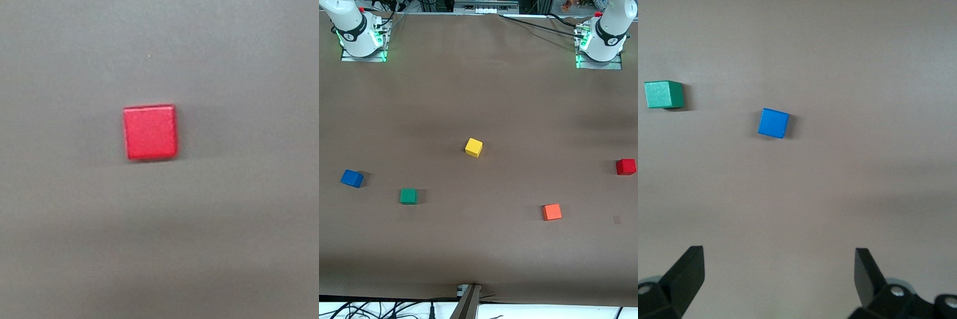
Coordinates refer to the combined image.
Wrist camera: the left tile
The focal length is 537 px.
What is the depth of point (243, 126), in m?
0.558
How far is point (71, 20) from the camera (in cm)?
53.8
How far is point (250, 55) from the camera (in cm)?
54.4
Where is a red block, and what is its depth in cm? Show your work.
Location: (151, 132)
Endpoints: (148, 106), (153, 161)
Span in the image = sqrt((153 - 148)^2 + (161 - 106)^2) = 55 px
Actual span ≈ 5.2 cm
Distance = focal length * actual span / span in the image = 537 * 5.2 / 55 = 50.8 cm
